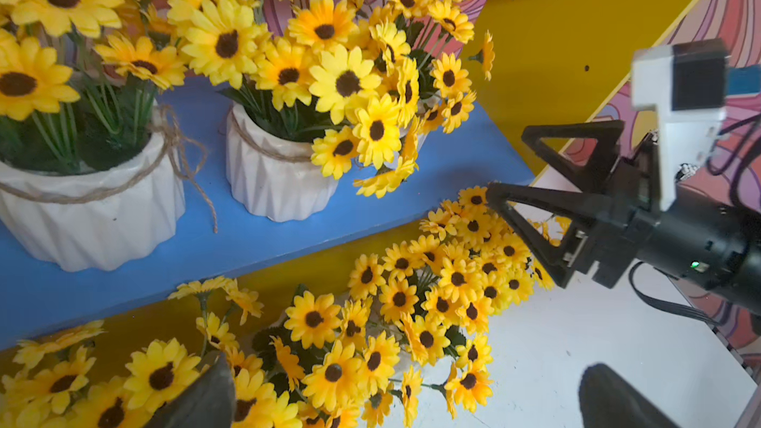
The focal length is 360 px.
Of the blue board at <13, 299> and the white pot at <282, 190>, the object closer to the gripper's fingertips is the white pot.
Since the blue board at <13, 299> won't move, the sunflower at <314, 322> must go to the left in the image to meet it.
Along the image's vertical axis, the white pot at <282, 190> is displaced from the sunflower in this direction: up.
